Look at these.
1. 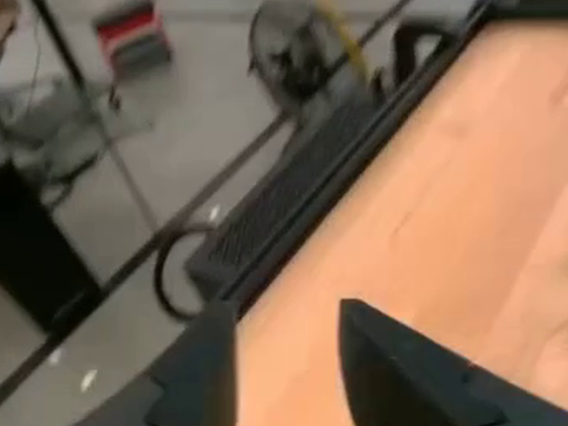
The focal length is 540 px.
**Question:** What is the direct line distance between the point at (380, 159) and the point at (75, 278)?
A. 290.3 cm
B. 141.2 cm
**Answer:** B. 141.2 cm

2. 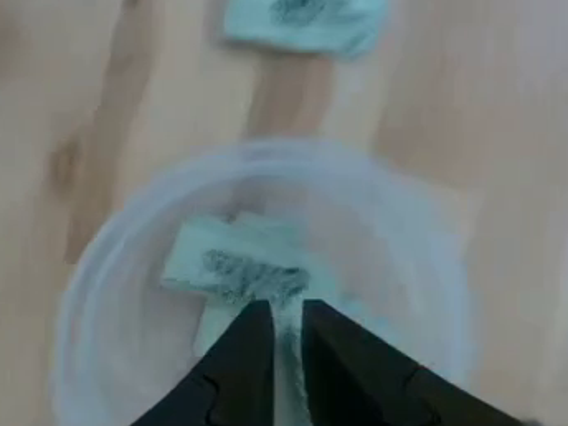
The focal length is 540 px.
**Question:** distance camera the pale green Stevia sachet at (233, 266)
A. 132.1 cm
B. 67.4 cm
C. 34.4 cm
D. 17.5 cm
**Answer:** D. 17.5 cm

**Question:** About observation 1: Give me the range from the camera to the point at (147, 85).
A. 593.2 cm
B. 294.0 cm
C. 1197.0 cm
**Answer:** B. 294.0 cm

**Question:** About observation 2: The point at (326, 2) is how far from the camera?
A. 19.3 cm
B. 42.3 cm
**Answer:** A. 19.3 cm

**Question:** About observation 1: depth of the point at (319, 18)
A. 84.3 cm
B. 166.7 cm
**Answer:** B. 166.7 cm

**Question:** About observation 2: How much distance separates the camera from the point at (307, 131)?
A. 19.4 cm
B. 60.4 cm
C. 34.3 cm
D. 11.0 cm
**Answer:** A. 19.4 cm

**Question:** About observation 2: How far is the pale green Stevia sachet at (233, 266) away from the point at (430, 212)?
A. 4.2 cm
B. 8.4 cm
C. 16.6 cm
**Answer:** B. 8.4 cm

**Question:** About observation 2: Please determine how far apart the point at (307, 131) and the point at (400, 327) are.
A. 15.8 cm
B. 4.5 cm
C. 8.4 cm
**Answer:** C. 8.4 cm

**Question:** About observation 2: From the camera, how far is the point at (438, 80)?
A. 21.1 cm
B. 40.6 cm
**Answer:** A. 21.1 cm

